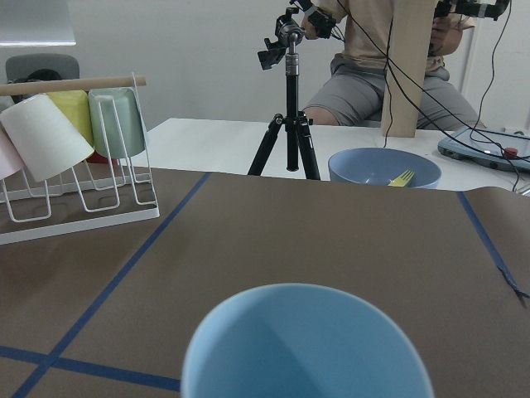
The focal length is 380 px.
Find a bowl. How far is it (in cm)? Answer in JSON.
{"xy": [374, 166], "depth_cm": 77.1}
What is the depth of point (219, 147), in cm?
107.8
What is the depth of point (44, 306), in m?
0.370
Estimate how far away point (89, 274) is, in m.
0.413
